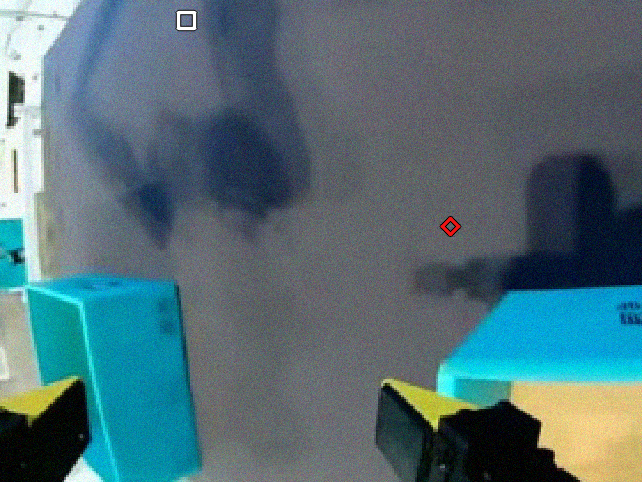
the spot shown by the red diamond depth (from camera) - 30 centimeters
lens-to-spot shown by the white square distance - 47 centimeters
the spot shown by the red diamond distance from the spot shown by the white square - 42 centimeters
